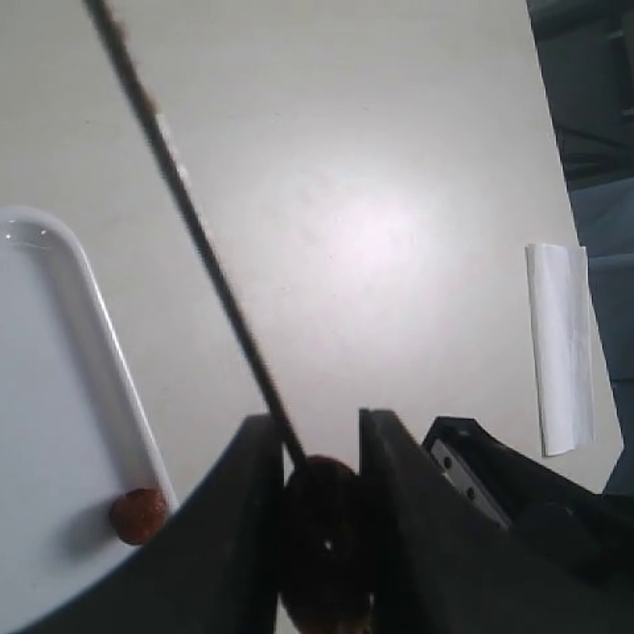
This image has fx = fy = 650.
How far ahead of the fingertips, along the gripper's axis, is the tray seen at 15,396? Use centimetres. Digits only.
14.8
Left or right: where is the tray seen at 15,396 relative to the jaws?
left
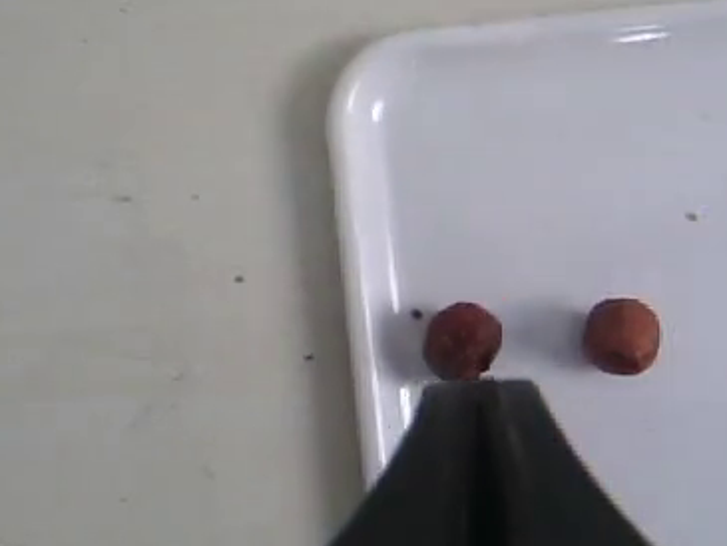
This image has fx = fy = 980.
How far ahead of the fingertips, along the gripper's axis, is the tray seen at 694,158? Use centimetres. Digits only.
22.0
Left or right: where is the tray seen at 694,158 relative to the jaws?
right
